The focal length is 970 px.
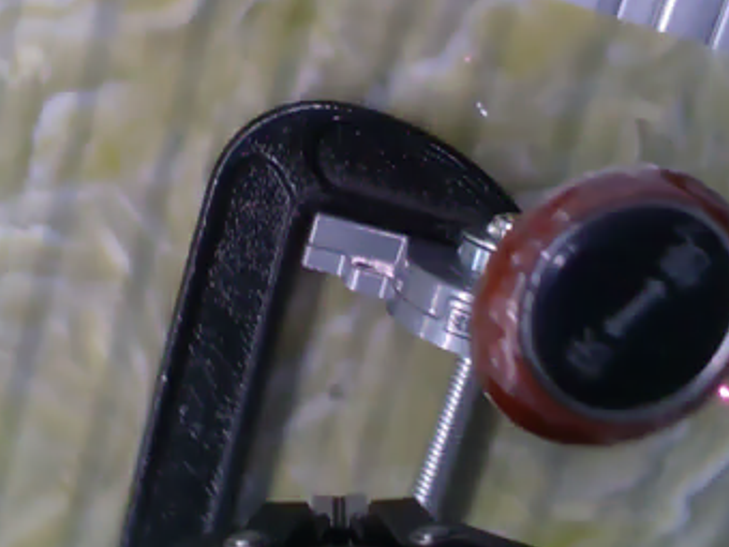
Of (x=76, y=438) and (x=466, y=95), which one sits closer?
(x=466, y=95)

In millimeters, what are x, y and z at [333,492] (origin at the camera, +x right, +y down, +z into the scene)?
(-14, 95, 425)

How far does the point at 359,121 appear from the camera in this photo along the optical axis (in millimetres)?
379

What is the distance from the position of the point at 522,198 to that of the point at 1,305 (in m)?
0.23

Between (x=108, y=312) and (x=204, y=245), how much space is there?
5.7 cm

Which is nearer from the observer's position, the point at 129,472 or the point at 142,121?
the point at 142,121

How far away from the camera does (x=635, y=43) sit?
1.243 ft

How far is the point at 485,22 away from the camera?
0.38m

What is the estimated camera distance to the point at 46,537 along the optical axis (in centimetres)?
44.1

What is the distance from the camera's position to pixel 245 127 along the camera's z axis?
1.270 ft

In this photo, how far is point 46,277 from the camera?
1.361ft

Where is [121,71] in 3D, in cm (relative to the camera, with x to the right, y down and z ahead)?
(-10.0, -8.2, 39.4)

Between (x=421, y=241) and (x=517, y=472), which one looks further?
(x=517, y=472)

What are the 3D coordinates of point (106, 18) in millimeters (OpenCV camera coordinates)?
(-105, -103, 390)

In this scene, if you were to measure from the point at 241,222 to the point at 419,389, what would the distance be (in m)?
0.10

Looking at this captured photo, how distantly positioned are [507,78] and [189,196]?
13.9 centimetres

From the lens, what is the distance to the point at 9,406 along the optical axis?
428mm

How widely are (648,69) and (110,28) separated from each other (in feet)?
0.71

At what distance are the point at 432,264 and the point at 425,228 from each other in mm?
16

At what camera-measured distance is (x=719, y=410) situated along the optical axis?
40.6 cm

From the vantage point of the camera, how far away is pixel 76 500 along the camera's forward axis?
0.44 metres
